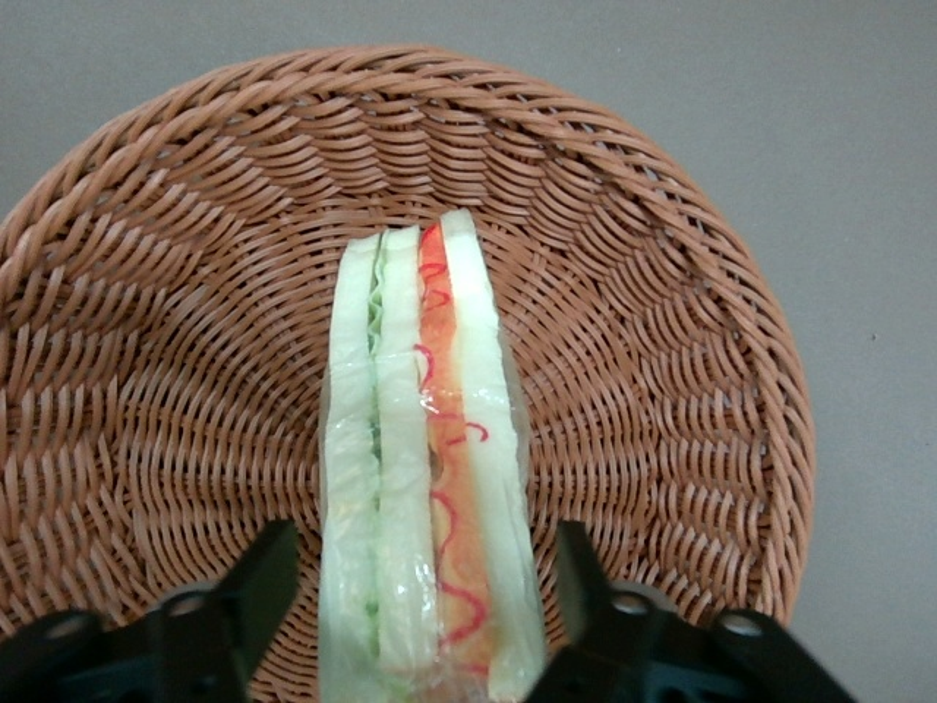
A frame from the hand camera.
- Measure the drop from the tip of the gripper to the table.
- The drop is 3.2 inches.
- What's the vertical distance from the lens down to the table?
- The camera is at 9.4 inches.
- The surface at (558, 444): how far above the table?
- It's 0.8 inches up.
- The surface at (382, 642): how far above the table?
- Its height is 4.9 inches.
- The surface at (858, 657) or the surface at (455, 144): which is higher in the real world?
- It's the surface at (455, 144).
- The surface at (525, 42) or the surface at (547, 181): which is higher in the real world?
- It's the surface at (547, 181).
